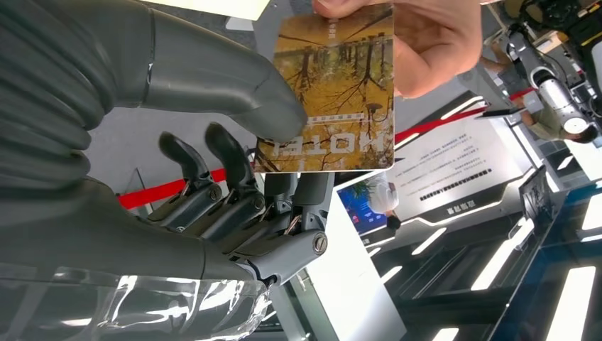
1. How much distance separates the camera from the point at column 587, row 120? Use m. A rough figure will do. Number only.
1.51
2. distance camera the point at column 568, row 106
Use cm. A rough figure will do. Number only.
153
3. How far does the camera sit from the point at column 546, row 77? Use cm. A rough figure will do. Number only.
156
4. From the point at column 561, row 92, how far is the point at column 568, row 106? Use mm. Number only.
76
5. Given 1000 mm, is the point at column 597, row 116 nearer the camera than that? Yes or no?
no
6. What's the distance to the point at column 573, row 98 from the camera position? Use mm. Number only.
1524
